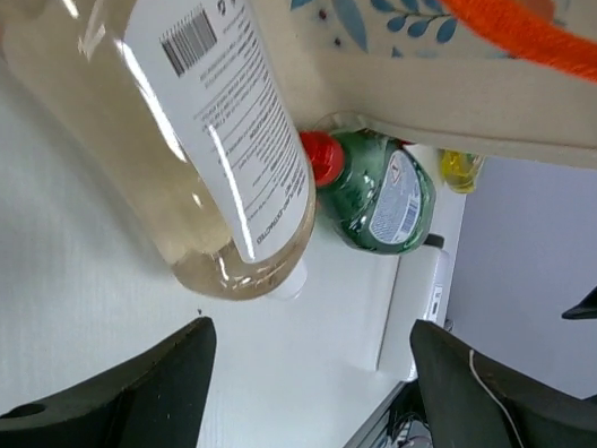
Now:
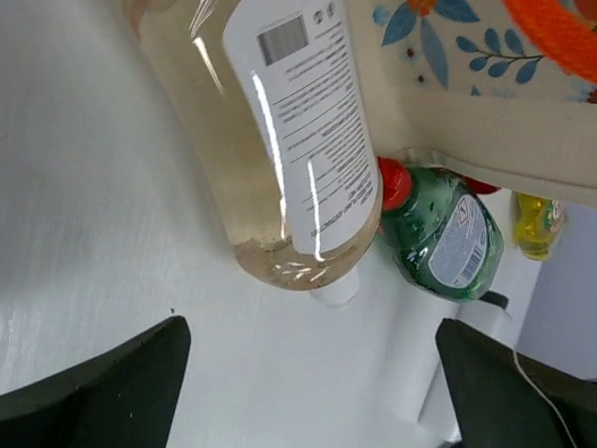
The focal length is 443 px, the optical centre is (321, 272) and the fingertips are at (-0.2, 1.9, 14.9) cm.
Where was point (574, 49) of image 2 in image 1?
[503, 25]
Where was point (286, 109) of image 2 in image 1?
[208, 119]
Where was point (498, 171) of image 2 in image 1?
[426, 131]
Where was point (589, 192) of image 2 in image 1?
[517, 145]
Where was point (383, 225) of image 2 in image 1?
[320, 200]
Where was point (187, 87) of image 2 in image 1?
[85, 112]
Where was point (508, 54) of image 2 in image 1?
[426, 13]
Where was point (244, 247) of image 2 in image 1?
[184, 266]
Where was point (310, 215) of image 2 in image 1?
[253, 222]
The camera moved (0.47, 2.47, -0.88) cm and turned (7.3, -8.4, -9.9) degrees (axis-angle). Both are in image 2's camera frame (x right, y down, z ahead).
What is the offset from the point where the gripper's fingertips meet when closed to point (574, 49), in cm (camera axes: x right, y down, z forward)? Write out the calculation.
In image 1: (503, 25)
Lens distortion: small
Without the rotation = (503, 25) rotated by (-7.3, 8.4, 9.9) degrees = (608, 118)
Disparity in y = 118 - 49 = 69 px
Pixels from centre = 118 - 272 = -154 px
Depth = (focal length × move down - pixels from centre × move ahead) / disparity = (443 × 2.47 - (-154) × (-0.88)) / 69 = (1094.21 - 135.52) / 69 = 958.69 / 69 = 13.9 cm
Right of the camera ≈ 8.1 cm
Down from the camera ≈ -7.2 cm
From the fingertips = (right, down, depth) - fingertips = (8.1, -7.2, 13.9) - (-0.2, 1.9, 14.9) = (8.3, -9.1, -1.0) cm
If I closed now, would that point be between the fingertips? no
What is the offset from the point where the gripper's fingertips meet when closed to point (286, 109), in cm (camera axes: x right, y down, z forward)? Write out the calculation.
In image 1: (208, 119)
Lens distortion: small
Without the rotation = (208, 119) rotated by (-7.3, 8.4, 9.9) degrees = (299, 172)
Disparity in y = 172 - 109 = 63 px
Pixels from centre = 172 - 272 = -100 px
Depth = (focal length × move down - pixels from centre × move ahead) / disparity = (443 × 2.47 - (-100) × (-0.88)) / 63 = (1094.21 - 88) / 63 = 1006.21 / 63 = 16.0 cm
Right of the camera = (x - centre x) × depth / focal length = (286 - 321) × 16.0 / 443 = -1.3 cm
Down from the camera = (y - centre y) × depth / focal length = (109 - 272) × 16.0 / 443 = -5.9 cm
From the fingertips = (right, down, depth) - fingertips = (-1.3, -5.9, 16.0) - (-0.2, 1.9, 14.9) = (-1.1, -7.8, 1.1) cm
If I closed now, would that point be between the fingertips? no
